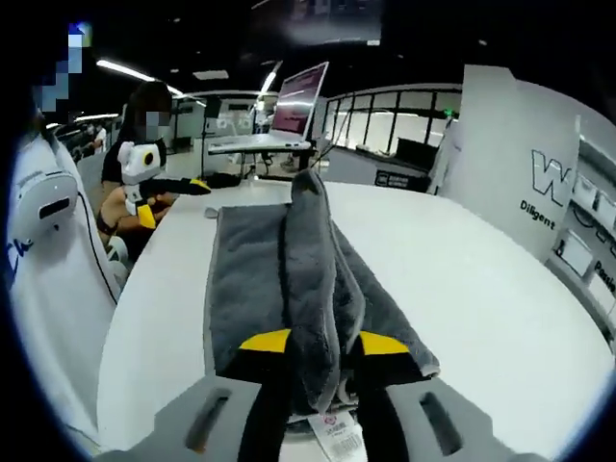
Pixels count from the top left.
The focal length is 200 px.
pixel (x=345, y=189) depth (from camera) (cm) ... 65.8
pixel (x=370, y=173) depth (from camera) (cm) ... 222.1
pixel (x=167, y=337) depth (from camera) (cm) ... 13.6
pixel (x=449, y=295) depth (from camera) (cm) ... 25.4
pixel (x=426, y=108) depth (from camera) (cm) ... 298.3
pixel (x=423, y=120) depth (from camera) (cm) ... 316.1
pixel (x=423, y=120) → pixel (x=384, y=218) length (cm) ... 402.7
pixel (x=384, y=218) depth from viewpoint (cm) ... 48.6
